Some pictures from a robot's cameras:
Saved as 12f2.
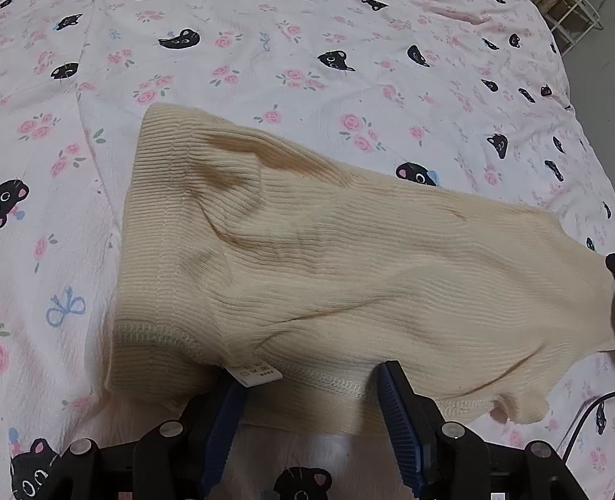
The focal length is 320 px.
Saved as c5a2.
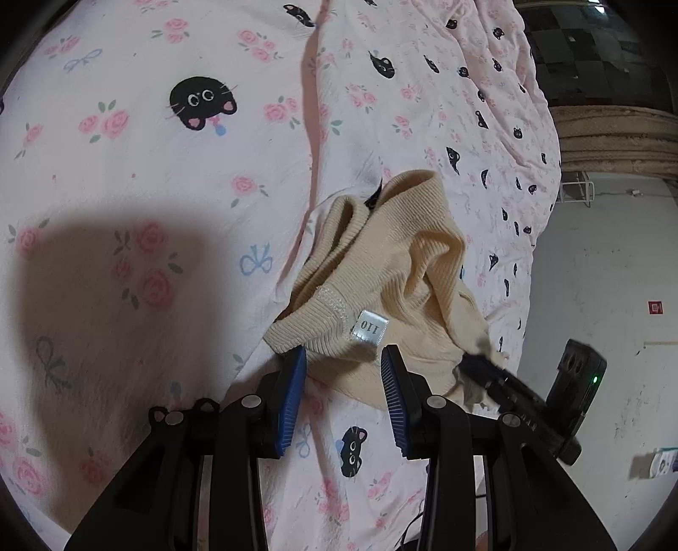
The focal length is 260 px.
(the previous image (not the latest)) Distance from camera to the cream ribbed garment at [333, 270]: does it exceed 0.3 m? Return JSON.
{"answer": false}
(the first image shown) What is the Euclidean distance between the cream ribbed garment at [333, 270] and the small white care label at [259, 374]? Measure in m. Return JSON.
{"answer_m": 0.051}
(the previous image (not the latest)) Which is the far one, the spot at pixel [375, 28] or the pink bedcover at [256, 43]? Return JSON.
{"answer": "spot at pixel [375, 28]"}
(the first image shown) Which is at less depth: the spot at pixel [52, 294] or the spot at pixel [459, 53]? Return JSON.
{"answer": "spot at pixel [52, 294]"}
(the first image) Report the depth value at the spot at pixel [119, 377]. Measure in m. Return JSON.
{"answer_m": 0.085}
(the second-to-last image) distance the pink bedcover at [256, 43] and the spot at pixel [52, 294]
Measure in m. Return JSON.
{"answer_m": 0.214}
